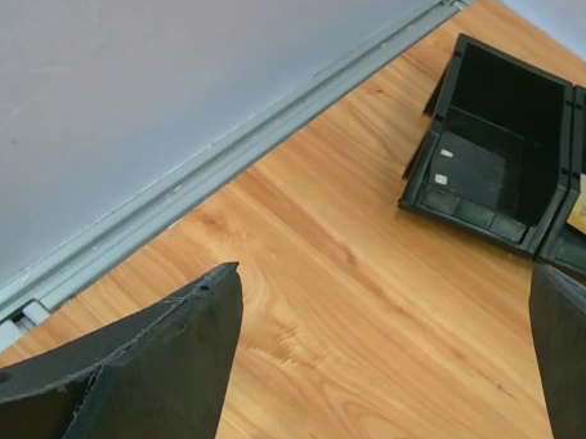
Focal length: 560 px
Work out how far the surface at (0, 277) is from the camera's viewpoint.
407 millimetres.

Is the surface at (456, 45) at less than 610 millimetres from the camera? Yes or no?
Yes.

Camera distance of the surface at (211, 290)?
125 millimetres.

